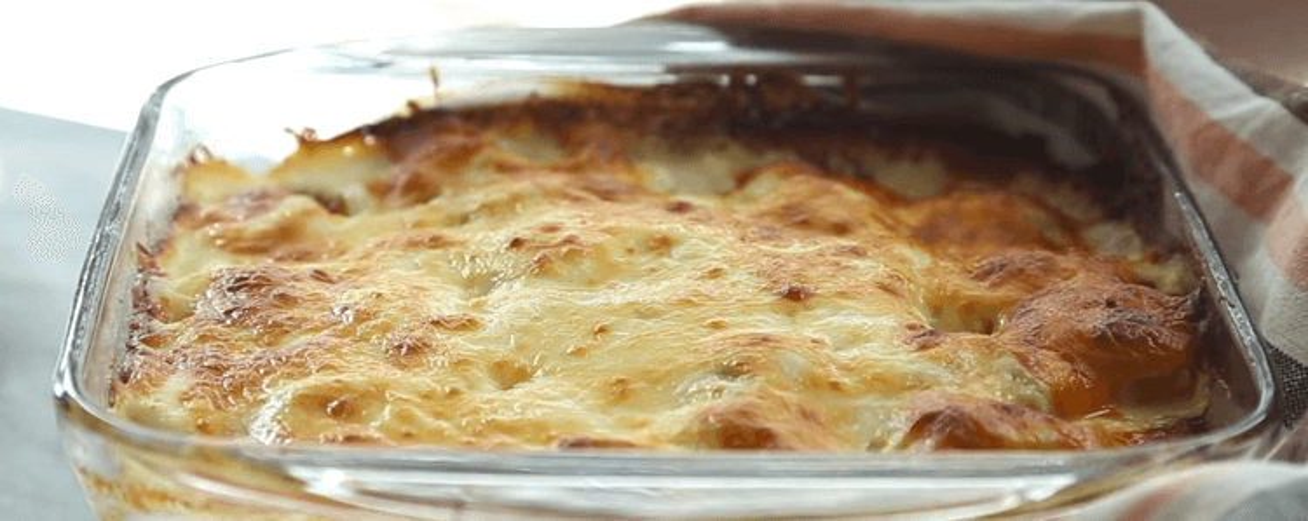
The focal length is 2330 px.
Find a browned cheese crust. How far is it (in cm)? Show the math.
Position in the image: (653, 295)
Edges: (138, 286), (1185, 304)
Apparent span = sqrt((1185 - 138)^2 + (304 - 286)^2) = 1047 px
Real span ≈ 20.0 cm
Depth = focal length * real span / apparent span = 2330 * 20.0 / 1047 = 44.5 cm
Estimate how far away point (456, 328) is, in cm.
43.1
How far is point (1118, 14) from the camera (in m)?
0.516
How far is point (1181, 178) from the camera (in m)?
0.480
